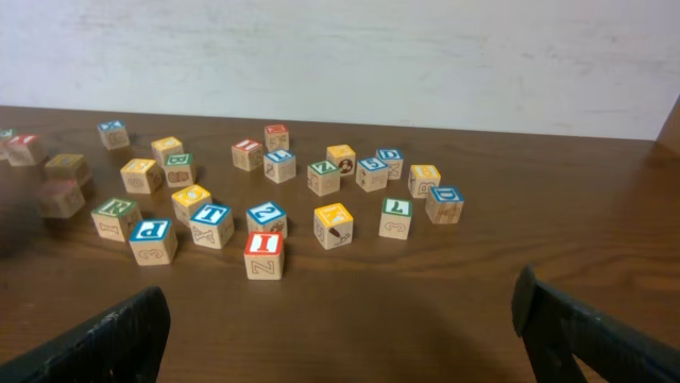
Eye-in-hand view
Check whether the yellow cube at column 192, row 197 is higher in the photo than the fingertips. yes
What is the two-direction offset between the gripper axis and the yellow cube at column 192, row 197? 14.9 cm to the left / 8.2 cm down
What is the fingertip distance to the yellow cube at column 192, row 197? 29.9 cm
